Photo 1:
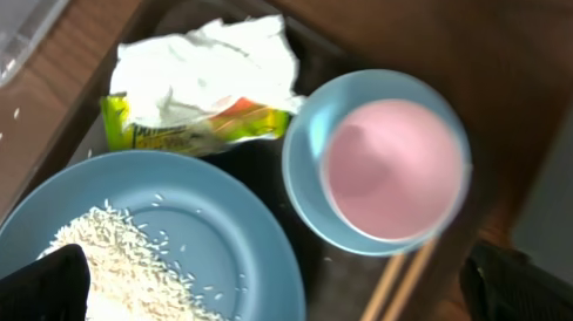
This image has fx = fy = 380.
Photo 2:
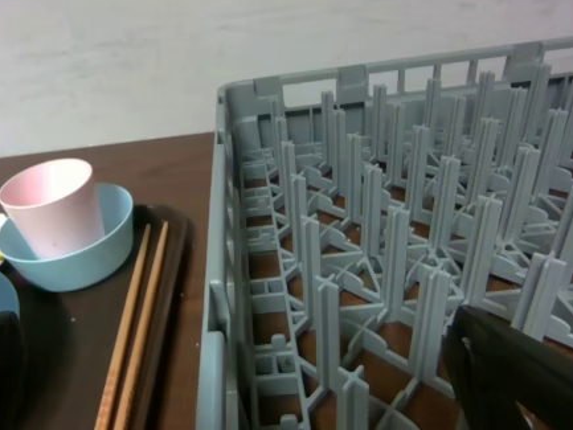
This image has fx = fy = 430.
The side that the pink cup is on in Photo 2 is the left.
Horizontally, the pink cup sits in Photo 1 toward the right.
